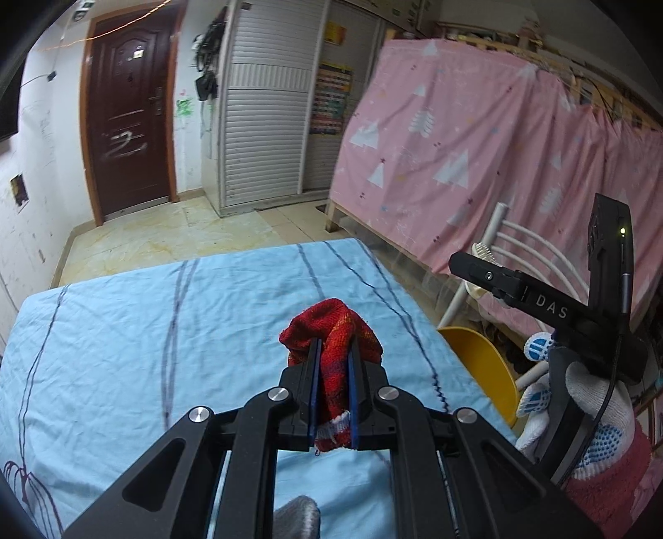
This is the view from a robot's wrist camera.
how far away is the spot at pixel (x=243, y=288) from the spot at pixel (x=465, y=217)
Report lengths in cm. 118.7 centimeters
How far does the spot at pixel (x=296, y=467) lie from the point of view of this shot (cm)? 14.6 centimeters
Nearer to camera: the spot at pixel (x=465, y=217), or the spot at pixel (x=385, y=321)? the spot at pixel (x=385, y=321)
